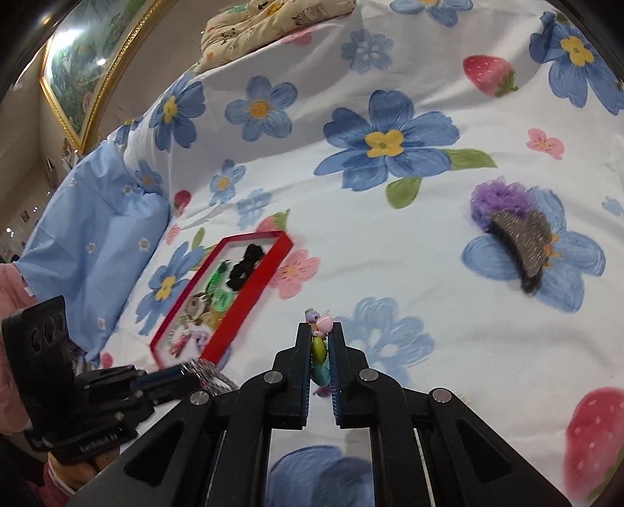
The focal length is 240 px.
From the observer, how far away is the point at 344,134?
1.480ft

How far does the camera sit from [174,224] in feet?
2.344

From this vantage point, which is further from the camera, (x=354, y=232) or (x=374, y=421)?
(x=354, y=232)

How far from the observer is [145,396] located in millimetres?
119

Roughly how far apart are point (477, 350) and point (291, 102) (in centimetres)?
55.1

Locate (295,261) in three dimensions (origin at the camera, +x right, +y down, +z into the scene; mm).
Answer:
(-30, -10, 343)

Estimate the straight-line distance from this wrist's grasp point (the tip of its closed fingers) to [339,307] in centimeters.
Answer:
12.6

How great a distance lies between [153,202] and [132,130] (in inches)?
14.94

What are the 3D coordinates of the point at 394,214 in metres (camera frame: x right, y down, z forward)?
(0.101, -0.069, 0.296)

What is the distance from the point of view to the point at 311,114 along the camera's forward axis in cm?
44.4

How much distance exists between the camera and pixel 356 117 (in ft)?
1.397

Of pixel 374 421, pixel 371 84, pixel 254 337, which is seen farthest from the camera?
pixel 371 84

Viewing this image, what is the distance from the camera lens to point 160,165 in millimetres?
634

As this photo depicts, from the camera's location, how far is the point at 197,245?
56.6 centimetres

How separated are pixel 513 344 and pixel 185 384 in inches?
10.17

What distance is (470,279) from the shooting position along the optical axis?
19.4cm

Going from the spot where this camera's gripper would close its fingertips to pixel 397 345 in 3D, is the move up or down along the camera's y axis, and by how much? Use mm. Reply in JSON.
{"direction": "down", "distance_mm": 32}

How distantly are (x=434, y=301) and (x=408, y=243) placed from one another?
0.081 metres

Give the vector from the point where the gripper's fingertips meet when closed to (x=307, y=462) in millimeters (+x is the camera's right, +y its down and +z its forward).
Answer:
(-8, 111, 9)

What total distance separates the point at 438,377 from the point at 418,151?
35.0cm

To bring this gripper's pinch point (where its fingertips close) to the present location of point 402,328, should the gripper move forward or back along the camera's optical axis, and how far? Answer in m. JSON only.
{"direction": "forward", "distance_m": 0.074}

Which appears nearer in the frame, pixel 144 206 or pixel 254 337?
pixel 254 337

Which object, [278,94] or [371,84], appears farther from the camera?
[278,94]

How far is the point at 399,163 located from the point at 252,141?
363 millimetres

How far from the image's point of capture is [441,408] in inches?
2.37

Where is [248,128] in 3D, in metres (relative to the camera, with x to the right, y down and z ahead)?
(-0.164, -0.335, 0.490)

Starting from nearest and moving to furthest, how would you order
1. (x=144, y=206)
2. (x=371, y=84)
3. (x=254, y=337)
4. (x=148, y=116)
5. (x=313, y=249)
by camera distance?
(x=254, y=337) → (x=313, y=249) → (x=371, y=84) → (x=148, y=116) → (x=144, y=206)
